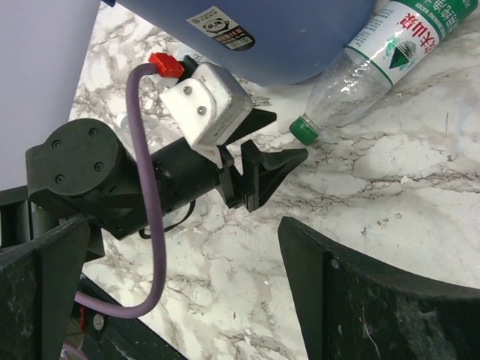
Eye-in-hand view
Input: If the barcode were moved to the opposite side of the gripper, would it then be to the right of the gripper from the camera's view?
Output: no
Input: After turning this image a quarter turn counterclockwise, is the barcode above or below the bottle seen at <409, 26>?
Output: below
